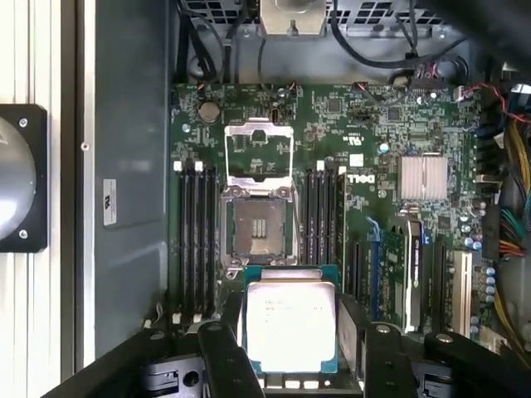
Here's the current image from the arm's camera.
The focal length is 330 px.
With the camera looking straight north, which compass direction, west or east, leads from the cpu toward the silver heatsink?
East.
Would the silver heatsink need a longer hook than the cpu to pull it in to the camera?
Yes.
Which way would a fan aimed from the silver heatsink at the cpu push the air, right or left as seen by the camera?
Left.
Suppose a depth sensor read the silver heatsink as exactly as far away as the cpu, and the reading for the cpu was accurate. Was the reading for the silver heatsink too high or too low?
Too low.
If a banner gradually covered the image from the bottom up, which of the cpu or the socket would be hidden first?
The cpu.
